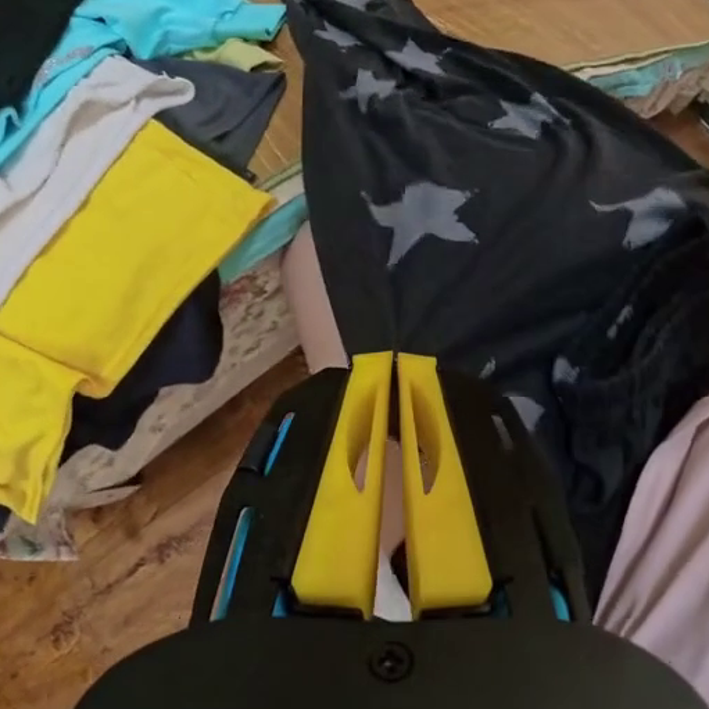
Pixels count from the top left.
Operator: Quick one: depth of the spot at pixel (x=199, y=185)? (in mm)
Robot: 308
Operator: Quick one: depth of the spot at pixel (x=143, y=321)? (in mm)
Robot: 299
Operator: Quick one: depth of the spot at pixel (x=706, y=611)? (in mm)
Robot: 114
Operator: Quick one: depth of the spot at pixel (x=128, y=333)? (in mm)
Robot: 299
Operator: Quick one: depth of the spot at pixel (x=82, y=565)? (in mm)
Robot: 768
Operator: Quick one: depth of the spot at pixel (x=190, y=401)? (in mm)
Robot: 535
